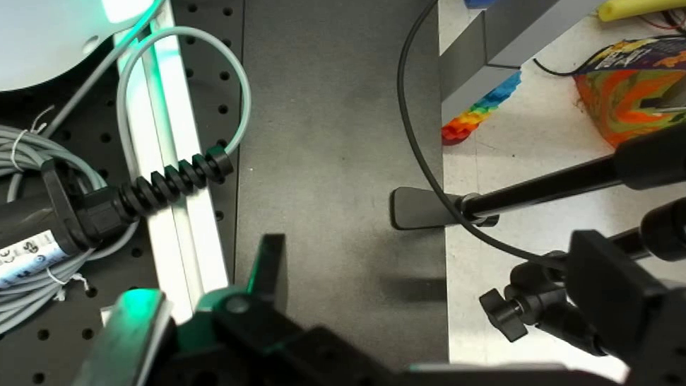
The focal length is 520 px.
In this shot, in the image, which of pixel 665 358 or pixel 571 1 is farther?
pixel 571 1

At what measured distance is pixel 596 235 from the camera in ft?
0.499

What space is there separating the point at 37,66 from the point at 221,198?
143 mm

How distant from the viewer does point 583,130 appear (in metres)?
1.358

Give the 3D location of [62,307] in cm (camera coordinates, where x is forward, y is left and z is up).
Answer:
(34.0, 18.4, -7.5)

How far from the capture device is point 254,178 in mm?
395

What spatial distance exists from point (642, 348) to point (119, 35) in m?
0.344

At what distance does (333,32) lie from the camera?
1.419 feet

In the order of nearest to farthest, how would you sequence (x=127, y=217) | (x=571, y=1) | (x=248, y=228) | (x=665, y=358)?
(x=665, y=358) → (x=127, y=217) → (x=248, y=228) → (x=571, y=1)

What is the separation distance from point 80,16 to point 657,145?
0.346 m

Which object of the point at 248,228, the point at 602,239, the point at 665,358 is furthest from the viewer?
the point at 248,228

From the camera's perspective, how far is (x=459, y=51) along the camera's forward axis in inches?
29.94

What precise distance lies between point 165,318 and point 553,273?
252mm

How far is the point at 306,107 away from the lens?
0.415m

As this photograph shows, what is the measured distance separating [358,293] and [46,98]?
0.263 meters

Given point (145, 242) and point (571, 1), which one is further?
point (571, 1)

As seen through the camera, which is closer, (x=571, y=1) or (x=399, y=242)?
(x=399, y=242)

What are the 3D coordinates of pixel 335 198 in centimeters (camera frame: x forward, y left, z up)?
(40.4, 0.6, -0.4)

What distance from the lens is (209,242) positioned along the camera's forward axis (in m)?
0.337

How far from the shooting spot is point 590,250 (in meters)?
0.148

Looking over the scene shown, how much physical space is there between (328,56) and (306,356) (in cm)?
36.6

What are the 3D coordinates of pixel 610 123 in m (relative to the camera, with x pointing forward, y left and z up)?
(1.286, -0.661, 0.172)

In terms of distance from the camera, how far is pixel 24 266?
11.41 inches
